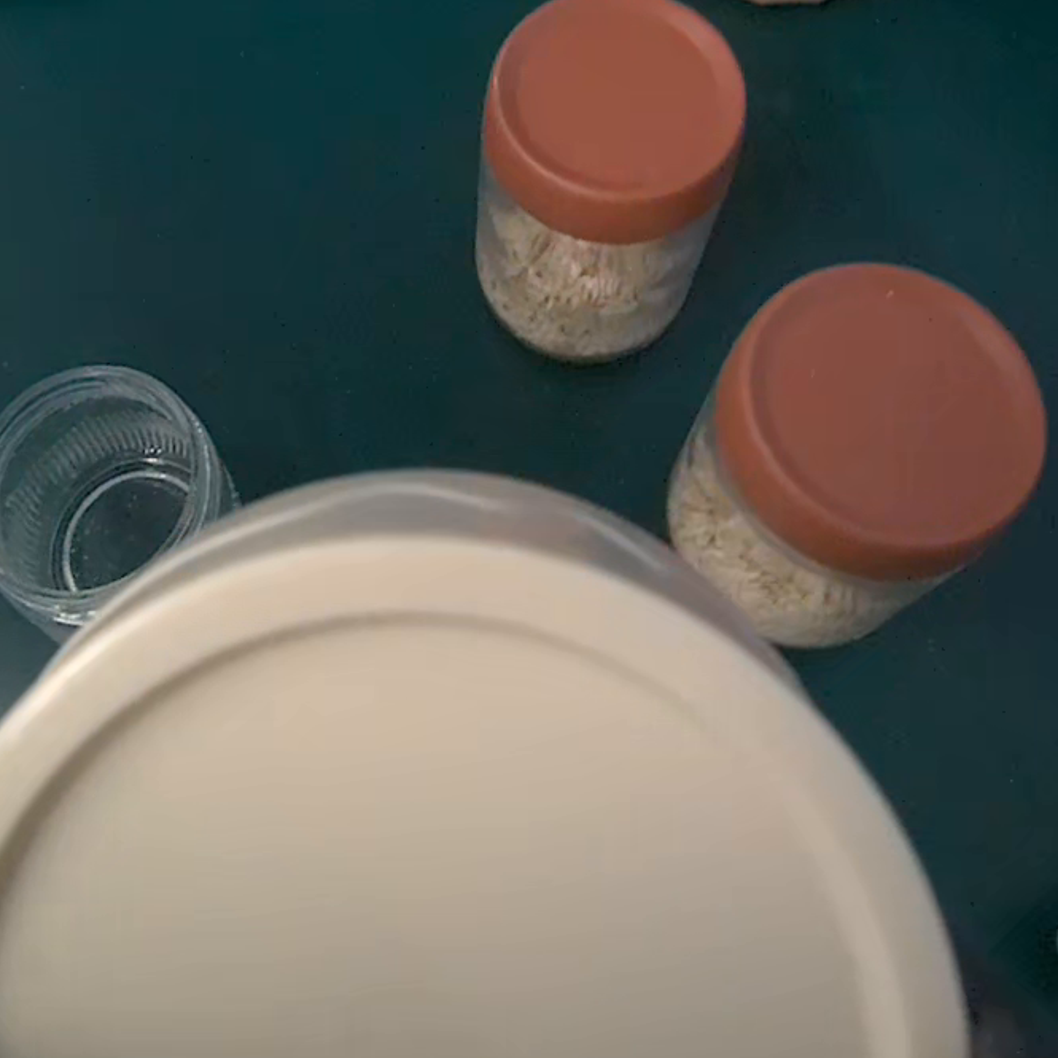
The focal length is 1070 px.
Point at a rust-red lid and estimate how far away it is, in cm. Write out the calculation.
Location: (614, 110)
Edges: (490, 83), (738, 146)
Span in pixels = √((738 − 490)² + (146 − 83)²) = 256 px
Real span ≈ 7.9 cm
Distance from the camera = focal length × real span ÷ span in pixels = 1070 × 7.9 ÷ 256 = 33.0 cm
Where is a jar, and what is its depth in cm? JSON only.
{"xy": [858, 468], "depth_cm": 28.4}
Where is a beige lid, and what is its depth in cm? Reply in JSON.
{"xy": [423, 1039], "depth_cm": 8.0}
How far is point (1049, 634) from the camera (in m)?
0.37
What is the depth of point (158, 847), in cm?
8.0
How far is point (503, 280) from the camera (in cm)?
38.8
